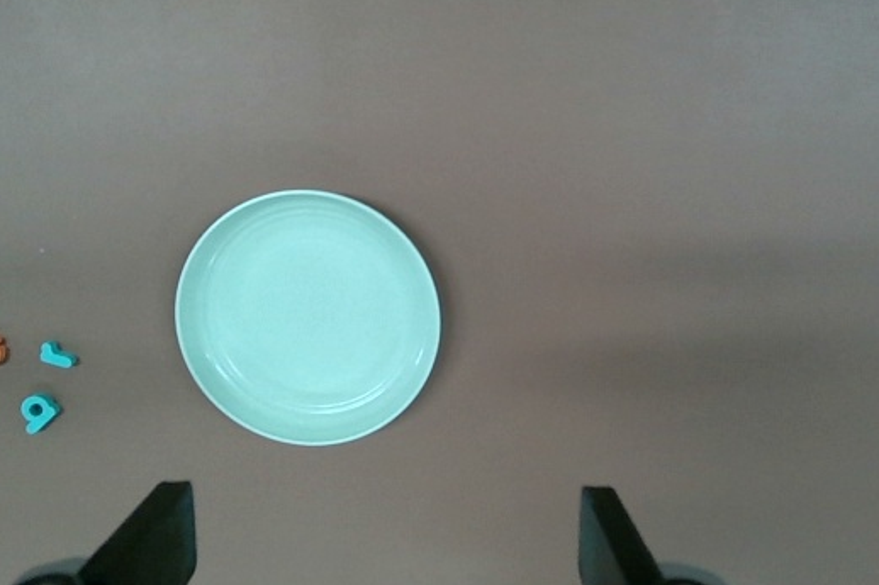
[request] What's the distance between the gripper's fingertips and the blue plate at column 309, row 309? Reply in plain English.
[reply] Approximately 35.6 centimeters.
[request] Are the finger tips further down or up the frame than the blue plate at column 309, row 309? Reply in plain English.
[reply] The finger tips are further down in the frame.
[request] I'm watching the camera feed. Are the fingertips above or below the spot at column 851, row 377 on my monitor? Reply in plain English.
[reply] In the photo, the fingertips are below the spot at column 851, row 377.
